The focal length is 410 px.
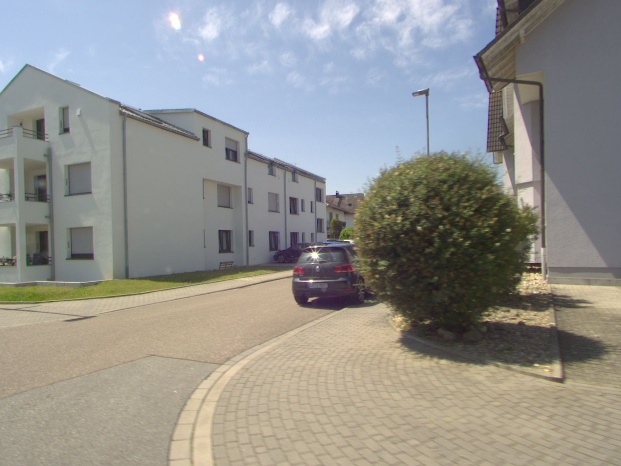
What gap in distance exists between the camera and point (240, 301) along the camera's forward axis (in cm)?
1111

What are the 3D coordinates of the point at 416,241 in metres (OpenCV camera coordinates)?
(1.33, 0.10, 5.23)

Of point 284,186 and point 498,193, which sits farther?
point 284,186

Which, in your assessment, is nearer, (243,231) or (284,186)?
(243,231)

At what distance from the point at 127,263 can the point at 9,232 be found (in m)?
7.78

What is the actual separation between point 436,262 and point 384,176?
1322 mm

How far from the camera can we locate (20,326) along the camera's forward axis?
8.05 metres

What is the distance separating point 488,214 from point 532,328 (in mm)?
2390

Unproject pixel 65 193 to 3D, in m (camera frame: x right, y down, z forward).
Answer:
(-11.59, -1.81, 19.18)

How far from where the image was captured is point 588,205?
12119 mm

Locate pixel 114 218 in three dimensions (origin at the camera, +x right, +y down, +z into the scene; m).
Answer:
(-8.69, -0.59, 18.06)

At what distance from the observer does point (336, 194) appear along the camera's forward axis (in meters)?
75.6

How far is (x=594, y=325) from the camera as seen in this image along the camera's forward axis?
22.8 ft

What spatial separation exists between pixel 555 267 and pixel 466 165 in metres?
8.71

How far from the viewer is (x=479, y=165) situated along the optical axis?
5.83 m

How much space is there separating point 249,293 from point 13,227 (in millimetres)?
15694

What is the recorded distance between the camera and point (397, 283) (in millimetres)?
5586

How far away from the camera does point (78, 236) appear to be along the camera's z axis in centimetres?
1917

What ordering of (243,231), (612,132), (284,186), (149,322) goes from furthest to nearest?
(284,186) → (243,231) → (612,132) → (149,322)

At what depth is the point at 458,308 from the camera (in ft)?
18.3

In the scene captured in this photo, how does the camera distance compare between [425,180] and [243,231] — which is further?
[243,231]

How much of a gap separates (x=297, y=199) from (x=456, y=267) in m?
31.2

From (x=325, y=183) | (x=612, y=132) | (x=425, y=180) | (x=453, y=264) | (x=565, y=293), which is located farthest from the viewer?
(x=325, y=183)
